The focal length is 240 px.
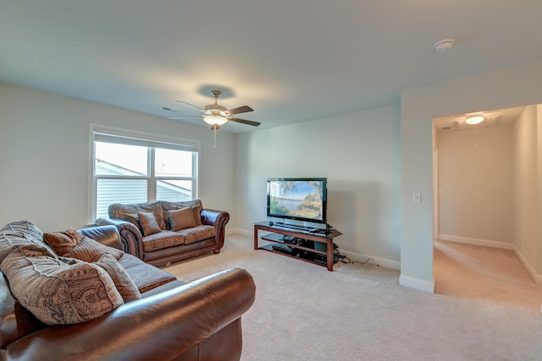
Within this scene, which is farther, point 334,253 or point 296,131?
point 296,131

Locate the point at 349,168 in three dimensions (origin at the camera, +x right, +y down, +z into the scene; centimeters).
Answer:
(131, -20, 396)

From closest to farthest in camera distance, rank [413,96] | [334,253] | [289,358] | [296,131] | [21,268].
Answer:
[21,268]
[289,358]
[413,96]
[334,253]
[296,131]

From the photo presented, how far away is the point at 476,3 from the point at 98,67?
3.26 metres

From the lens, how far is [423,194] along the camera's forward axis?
9.16 feet

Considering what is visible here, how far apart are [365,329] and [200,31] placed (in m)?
2.79

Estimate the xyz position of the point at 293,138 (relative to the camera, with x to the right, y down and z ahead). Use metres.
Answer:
(0.44, -0.83, 4.70)

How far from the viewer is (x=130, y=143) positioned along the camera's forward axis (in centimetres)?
407

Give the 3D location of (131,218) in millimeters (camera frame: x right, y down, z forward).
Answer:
(-2048, 562, 3465)

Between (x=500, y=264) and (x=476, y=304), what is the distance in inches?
70.8

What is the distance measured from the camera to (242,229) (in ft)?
18.3

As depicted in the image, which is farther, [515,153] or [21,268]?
[515,153]

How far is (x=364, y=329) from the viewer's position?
2021 mm

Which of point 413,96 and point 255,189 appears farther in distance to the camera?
point 255,189

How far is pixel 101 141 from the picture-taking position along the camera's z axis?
376 centimetres

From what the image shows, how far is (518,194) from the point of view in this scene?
3934 millimetres

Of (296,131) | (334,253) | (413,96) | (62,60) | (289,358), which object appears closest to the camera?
(289,358)

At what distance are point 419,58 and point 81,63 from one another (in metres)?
3.29

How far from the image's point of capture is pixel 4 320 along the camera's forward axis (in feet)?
2.67

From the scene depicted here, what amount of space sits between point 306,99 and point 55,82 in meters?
3.16

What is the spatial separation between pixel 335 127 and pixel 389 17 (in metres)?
2.48

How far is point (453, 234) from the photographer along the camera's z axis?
195 inches

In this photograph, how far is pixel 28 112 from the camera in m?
3.10
